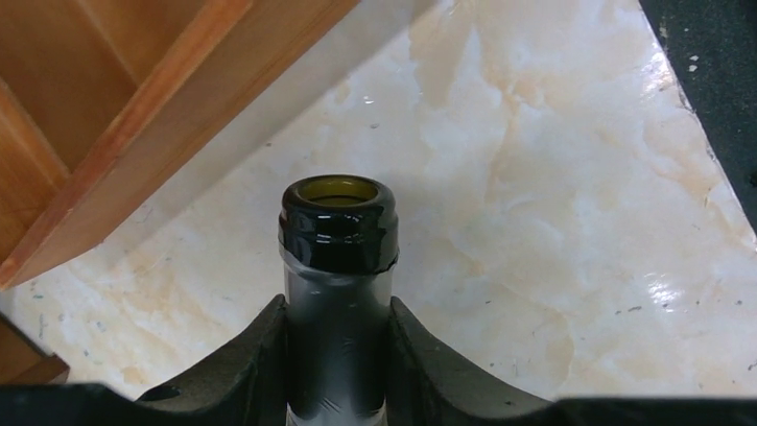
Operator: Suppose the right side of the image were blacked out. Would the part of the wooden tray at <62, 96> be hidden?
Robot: No.
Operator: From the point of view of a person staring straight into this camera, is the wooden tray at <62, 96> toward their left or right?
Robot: Right.
